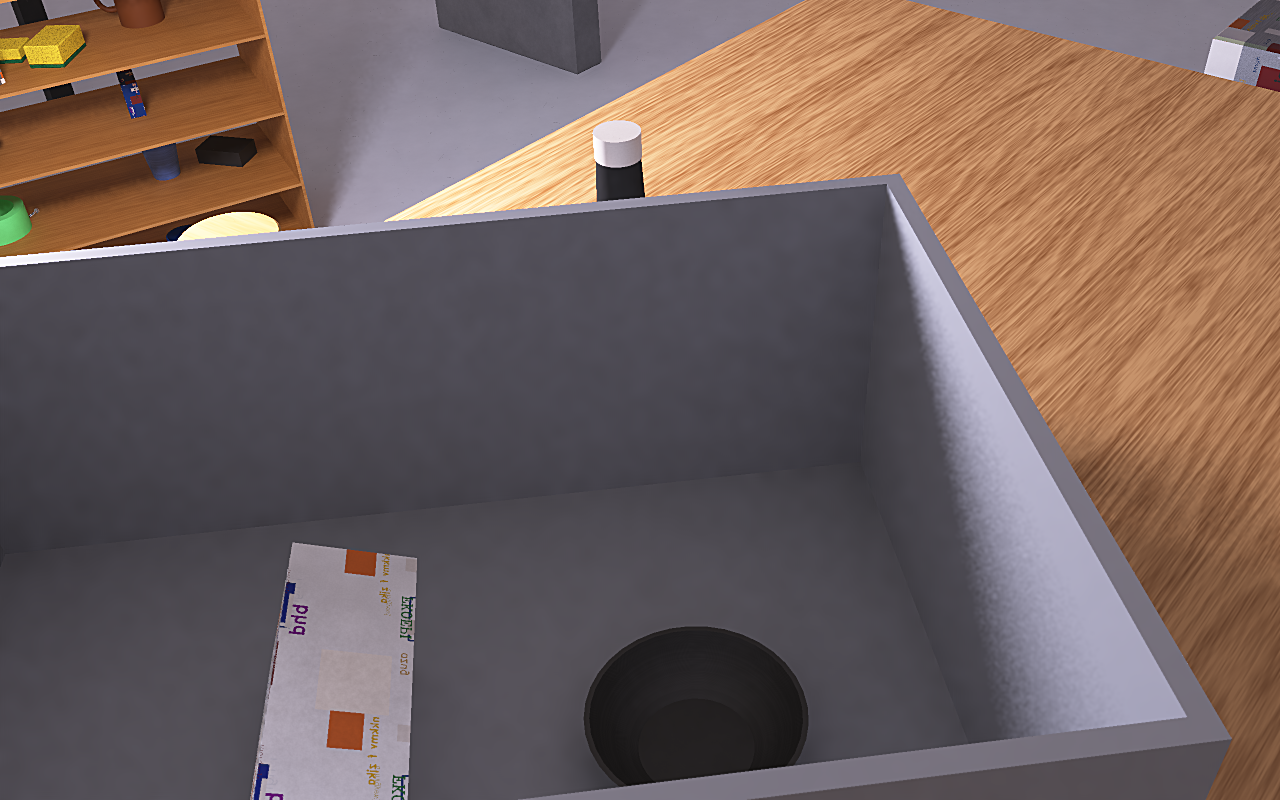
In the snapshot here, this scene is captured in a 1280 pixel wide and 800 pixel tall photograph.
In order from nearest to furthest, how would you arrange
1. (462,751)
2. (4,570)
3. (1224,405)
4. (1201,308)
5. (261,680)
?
1. (462,751)
2. (261,680)
3. (4,570)
4. (1224,405)
5. (1201,308)

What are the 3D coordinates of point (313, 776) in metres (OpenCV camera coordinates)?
(-0.146, 0.168, 0.544)

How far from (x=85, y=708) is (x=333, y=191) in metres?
2.12

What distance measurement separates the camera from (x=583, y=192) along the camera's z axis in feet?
3.83

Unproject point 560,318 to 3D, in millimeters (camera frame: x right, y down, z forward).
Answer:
(-48, -50, 744)

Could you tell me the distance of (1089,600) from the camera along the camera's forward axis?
1.598ft

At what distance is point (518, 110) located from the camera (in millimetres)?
2981

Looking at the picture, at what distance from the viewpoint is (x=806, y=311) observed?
2.499 ft

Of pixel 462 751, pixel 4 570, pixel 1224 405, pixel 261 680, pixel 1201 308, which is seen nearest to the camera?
pixel 462 751

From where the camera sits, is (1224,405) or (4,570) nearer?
(4,570)

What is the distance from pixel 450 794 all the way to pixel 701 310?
1.039 ft

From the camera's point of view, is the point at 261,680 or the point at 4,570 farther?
the point at 4,570

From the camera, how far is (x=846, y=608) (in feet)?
2.44

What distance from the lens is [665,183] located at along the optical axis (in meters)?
1.17

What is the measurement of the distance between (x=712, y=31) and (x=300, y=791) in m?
3.04

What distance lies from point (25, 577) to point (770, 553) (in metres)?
0.48

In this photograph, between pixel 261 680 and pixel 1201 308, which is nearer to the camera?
pixel 261 680

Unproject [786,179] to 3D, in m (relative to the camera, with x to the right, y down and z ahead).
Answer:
(0.140, -0.211, 1.169)

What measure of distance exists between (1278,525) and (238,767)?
655 mm

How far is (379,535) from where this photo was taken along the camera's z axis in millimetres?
810

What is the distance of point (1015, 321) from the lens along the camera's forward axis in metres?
0.97

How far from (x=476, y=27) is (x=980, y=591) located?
296.6 centimetres

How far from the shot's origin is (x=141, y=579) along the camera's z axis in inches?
31.00
